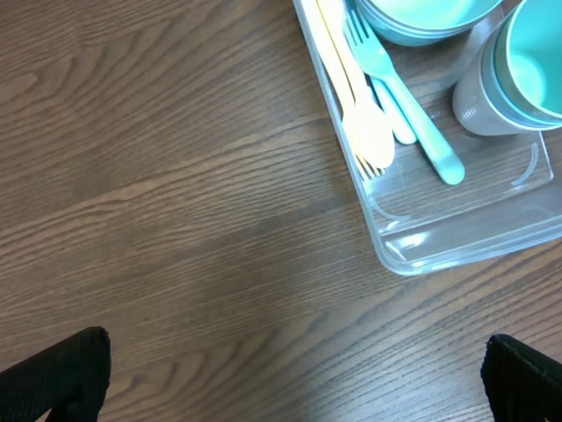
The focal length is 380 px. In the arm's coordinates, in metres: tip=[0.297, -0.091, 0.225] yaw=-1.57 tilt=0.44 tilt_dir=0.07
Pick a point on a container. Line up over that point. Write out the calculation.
Container: at (557, 180)
Where the gripper would land: (307, 245)
Error right in the image ~ 0.208 m
Error up in the image ~ 0.057 m
Image right, in the arm's axes = (cos(yaw), sin(yaw)) = (cos(-1.57), sin(-1.57)) = (0.001, -1.000)
Image up, in the arm's axes = (-sin(yaw), cos(yaw)) = (1.000, 0.001)
Move = error right * image right + error up * image up = 0.208 * (0.001, -1.000) + 0.057 * (1.000, 0.001) = (0.057, -0.208) m
Target = tip + move = (0.297, -0.091) + (0.057, -0.208) = (0.354, -0.299) m
Length of the move = sqrt(0.057**2 + (-0.208)**2) = 0.216 m
Lined up already (within 0.02 m)? 0.216 >= 0.02, so no
